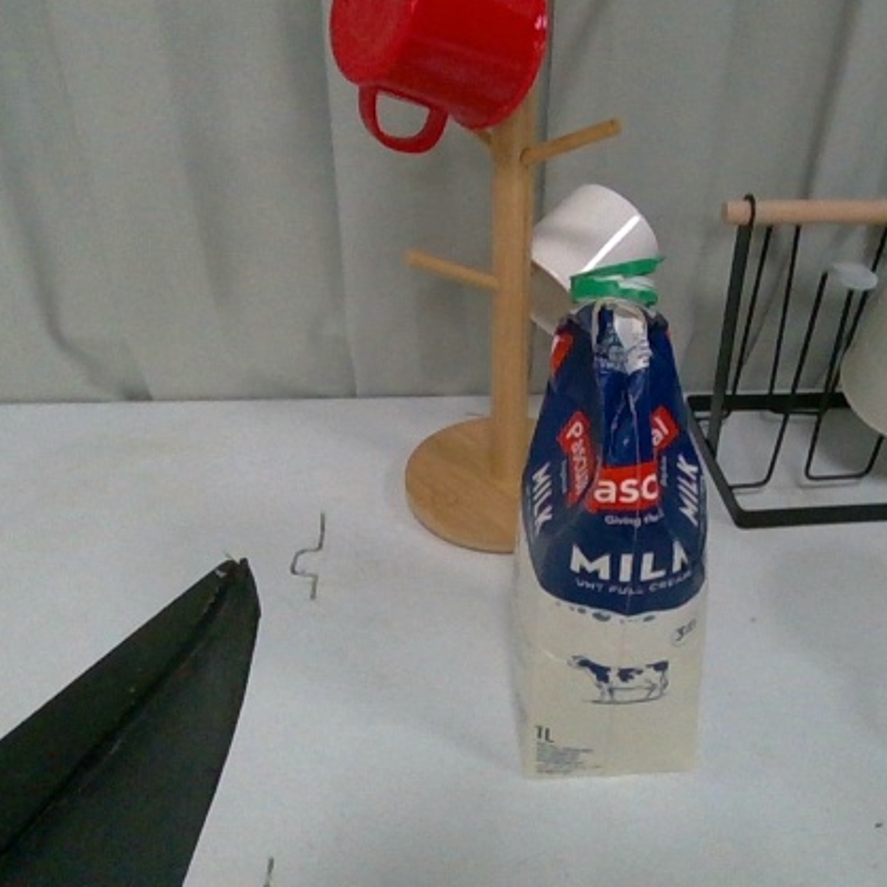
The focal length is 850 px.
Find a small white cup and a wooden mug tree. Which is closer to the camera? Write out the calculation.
Small white cup: pixel (593, 230), depth ~ 46.5 cm
Wooden mug tree: pixel (461, 478), depth ~ 51.7 cm
Comparison: 46.5 < 51.7
Answer: small white cup
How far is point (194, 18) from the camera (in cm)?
45.0
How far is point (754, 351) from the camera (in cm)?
57.8
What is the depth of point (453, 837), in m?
0.34
